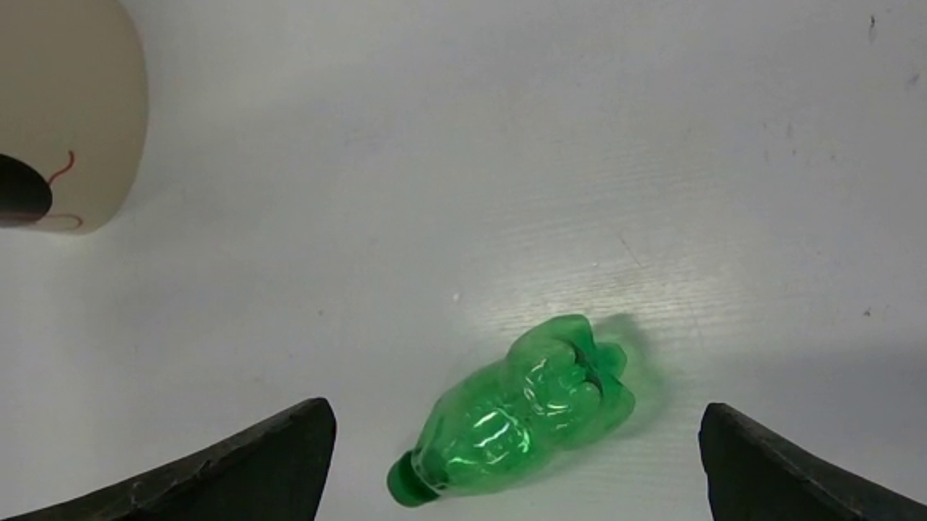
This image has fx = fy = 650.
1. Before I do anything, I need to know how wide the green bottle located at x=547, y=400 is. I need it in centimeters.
roughly 5.7 cm
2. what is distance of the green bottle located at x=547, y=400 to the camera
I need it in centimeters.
roughly 28.8 cm
